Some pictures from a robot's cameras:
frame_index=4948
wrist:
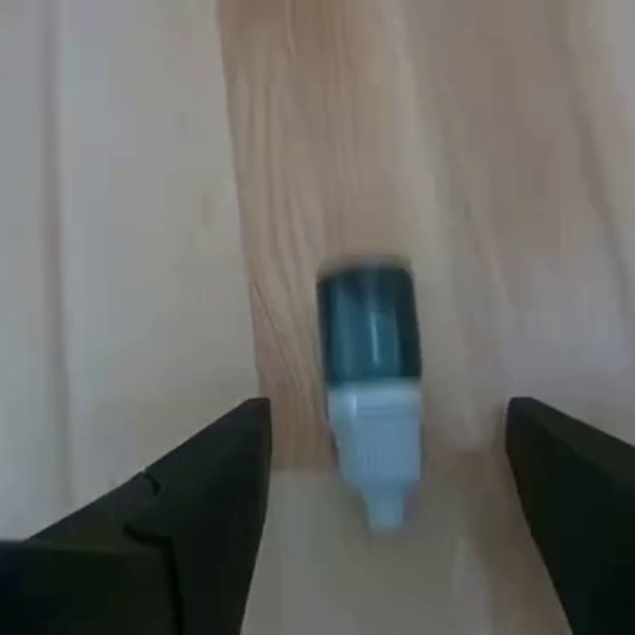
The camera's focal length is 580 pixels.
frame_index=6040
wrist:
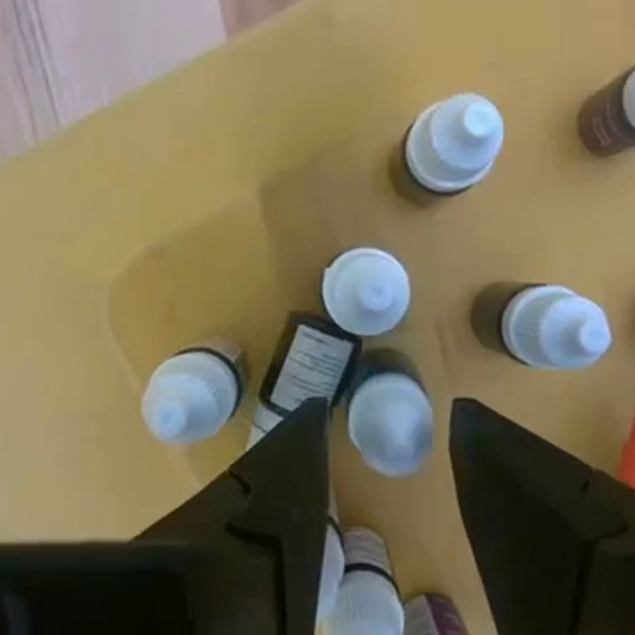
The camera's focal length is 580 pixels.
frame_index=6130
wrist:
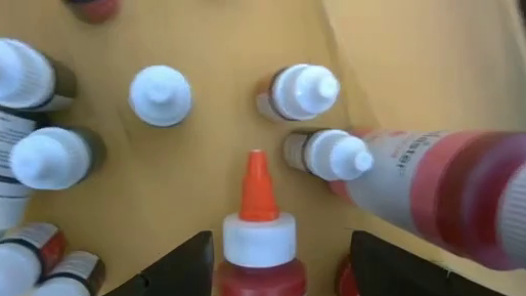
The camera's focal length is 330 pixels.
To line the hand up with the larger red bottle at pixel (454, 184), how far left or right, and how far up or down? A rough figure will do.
Right: 39 millimetres, up: 28 millimetres
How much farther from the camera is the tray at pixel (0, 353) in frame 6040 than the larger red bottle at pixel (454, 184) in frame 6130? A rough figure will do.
67 millimetres
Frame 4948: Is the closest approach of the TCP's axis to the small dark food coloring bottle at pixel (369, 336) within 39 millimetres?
Yes
